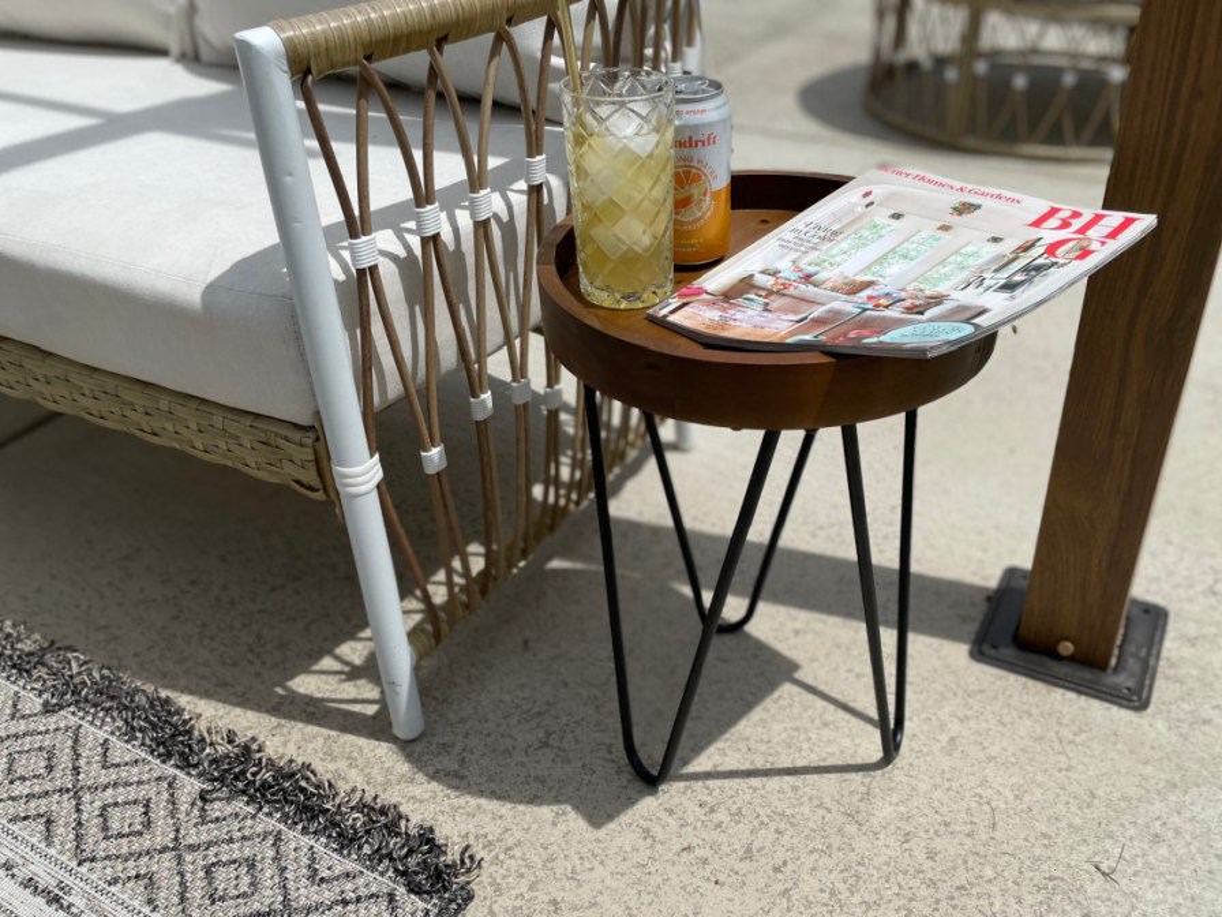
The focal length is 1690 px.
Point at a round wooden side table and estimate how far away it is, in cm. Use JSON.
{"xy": [745, 403], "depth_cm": 99.8}
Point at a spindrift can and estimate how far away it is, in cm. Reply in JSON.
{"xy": [701, 171], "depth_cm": 109.3}
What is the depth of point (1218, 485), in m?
1.605
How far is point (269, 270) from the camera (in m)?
1.138
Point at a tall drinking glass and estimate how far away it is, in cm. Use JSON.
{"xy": [623, 184], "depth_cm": 104.4}
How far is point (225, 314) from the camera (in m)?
1.129
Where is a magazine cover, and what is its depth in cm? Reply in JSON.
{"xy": [896, 268], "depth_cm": 107.3}
